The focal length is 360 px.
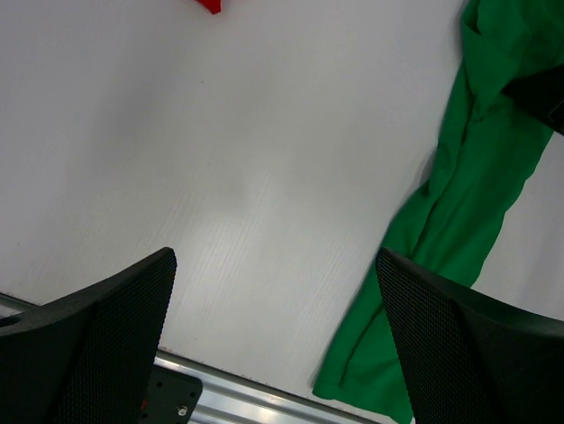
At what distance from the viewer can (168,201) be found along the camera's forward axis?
386 mm

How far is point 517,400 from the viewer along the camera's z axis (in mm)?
65

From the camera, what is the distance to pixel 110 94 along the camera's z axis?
14.20 inches

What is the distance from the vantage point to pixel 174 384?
0.407m

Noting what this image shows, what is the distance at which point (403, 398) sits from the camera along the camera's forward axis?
1.552 ft

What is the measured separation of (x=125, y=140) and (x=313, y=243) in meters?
0.237

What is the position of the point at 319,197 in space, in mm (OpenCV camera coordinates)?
(44, -18, 420)

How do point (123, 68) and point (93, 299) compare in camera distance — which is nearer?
point (93, 299)

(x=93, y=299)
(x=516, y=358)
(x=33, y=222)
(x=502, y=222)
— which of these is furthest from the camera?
(x=502, y=222)

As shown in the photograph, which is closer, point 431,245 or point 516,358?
point 516,358

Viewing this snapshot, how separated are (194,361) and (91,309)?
36.9 centimetres

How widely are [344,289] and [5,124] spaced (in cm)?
40.6

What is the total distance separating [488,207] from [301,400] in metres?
0.347

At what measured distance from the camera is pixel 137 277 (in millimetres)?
109

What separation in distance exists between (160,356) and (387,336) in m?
0.281

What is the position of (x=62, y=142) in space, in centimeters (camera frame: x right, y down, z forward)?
(-22.3, -7.0, 35.7)

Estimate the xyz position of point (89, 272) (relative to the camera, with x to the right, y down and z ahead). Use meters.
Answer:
(-0.207, 0.065, 0.377)

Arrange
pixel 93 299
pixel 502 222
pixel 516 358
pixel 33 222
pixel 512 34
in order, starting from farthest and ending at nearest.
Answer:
1. pixel 502 222
2. pixel 512 34
3. pixel 33 222
4. pixel 93 299
5. pixel 516 358

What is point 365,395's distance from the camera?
18.06 inches

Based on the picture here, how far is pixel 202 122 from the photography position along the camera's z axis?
38.3cm

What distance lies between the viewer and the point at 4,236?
0.356 meters

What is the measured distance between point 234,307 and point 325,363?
0.457 feet

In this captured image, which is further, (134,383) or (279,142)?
(279,142)
